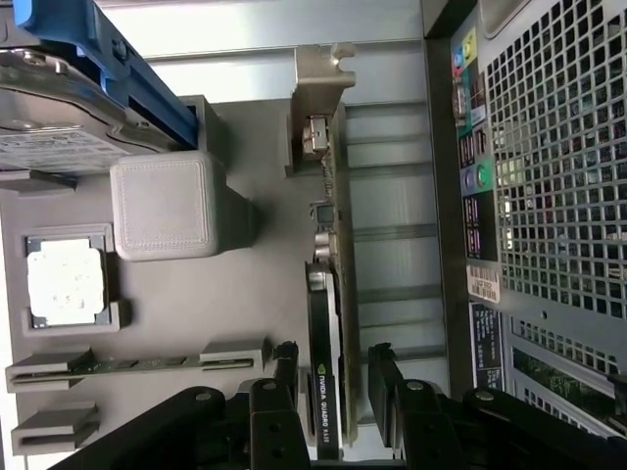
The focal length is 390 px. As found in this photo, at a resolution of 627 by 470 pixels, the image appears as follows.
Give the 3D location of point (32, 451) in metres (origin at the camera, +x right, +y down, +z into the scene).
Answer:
(-0.160, 0.121, 0.218)

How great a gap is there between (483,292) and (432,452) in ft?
0.512

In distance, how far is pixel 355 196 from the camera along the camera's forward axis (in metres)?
0.248

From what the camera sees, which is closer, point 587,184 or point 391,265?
point 587,184

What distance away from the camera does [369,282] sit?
249 mm

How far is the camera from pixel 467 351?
234 millimetres

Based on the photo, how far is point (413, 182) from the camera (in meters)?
0.248

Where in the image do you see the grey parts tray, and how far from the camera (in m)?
(244, 305), 0.243 m

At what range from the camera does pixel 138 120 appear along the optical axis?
0.144m

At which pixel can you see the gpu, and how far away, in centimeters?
(327,333), 16.7 centimeters

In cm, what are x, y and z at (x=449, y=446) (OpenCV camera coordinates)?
(2.7, 4.1, 7.6)

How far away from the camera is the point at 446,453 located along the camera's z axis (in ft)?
0.244

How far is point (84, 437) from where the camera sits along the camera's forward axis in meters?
0.227

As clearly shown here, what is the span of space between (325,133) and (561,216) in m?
0.098

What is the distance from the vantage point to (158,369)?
216 mm

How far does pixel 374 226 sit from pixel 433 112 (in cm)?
7.8

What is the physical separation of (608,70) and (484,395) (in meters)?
0.105

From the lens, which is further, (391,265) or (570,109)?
(391,265)

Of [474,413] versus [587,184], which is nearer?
[474,413]
